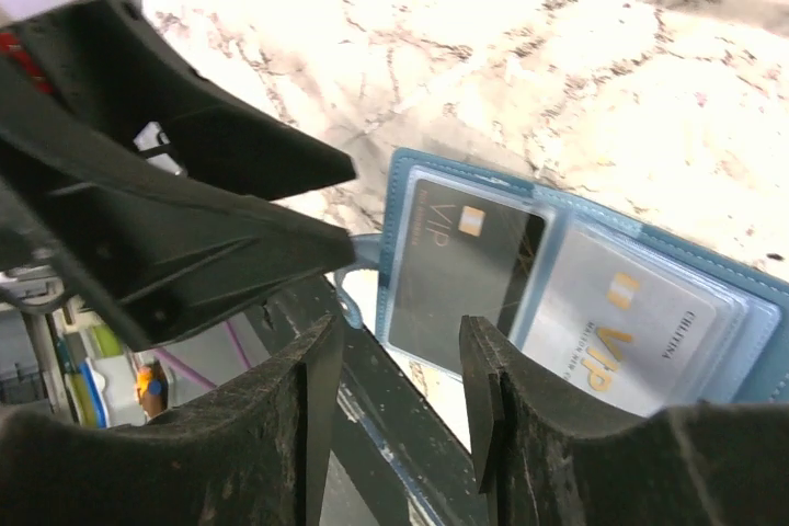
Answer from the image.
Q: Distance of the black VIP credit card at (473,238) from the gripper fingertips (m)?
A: My estimate: 0.057 metres.
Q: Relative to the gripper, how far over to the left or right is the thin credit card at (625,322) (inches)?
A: 2.9 inches to the right to line up with the thin credit card at (625,322).
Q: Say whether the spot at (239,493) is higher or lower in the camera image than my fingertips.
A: The spot at (239,493) is lower in the camera image.
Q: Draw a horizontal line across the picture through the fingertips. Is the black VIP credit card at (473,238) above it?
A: Yes.
